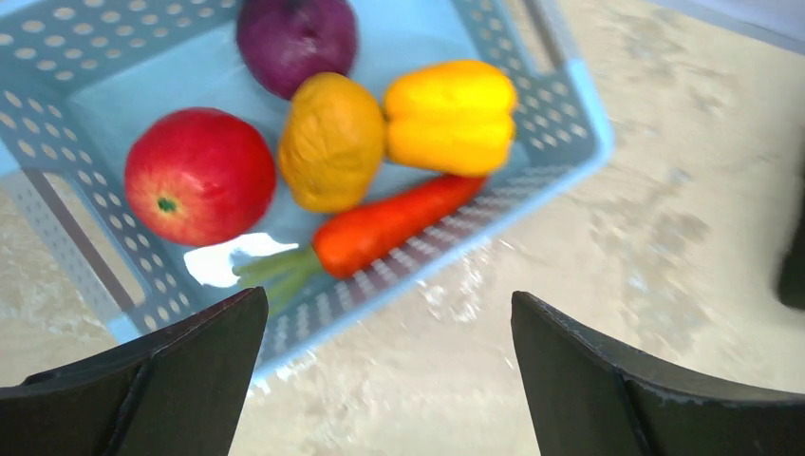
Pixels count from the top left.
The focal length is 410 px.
If this photo were printed as a transparency, would the red plastic apple appear on the right or left when viewed face-up?
[A] left [B] right

A

From the middle of the image, which direction, right or left, should a sideways sweep go so that it meets the red plastic apple on its way to the border?
[A] left [B] right

A

If the gripper ignored the item closer to the image's top edge, which of the red plastic apple or the purple plastic onion would it pick?
[A] the purple plastic onion [B] the red plastic apple

B

If y counts upward from the bottom of the image, does min(y of the yellow fruit at pixel (333, 135), y of the purple plastic onion) equal the y of the yellow fruit at pixel (333, 135)?
[A] yes [B] no

A

